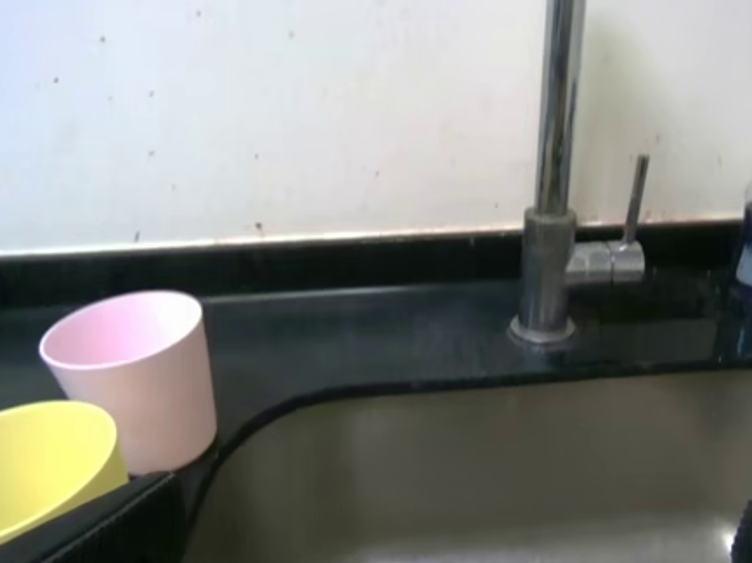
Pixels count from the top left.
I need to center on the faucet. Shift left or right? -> Right
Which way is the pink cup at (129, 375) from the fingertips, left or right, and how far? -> Left: 16.5 cm
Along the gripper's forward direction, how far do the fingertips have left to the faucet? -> Roughly 31.4 cm
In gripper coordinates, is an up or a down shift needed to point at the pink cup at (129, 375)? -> Down
